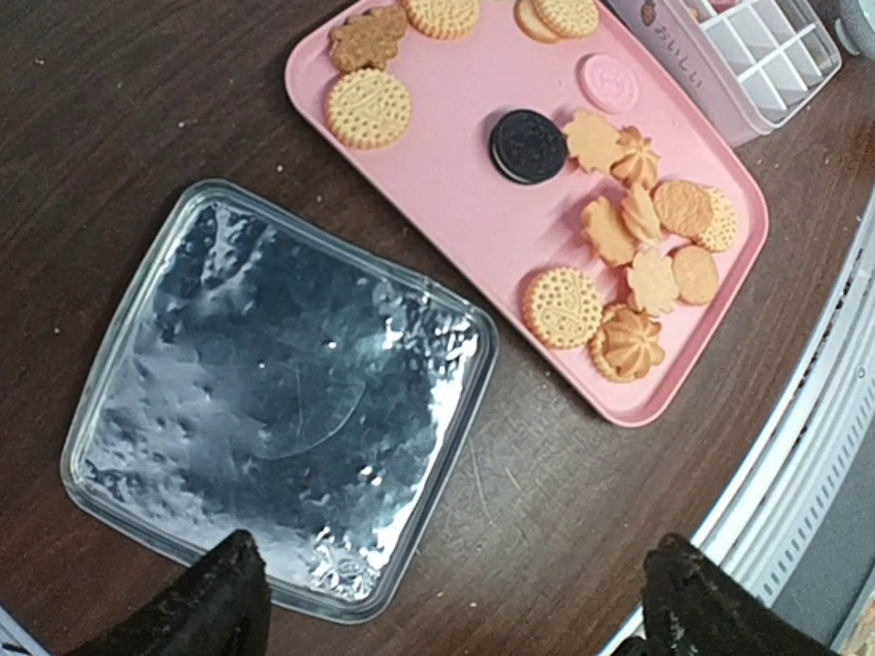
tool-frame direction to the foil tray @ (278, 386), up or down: down
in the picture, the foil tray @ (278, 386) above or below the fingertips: above
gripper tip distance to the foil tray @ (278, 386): 7.4 inches
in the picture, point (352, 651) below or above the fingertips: below
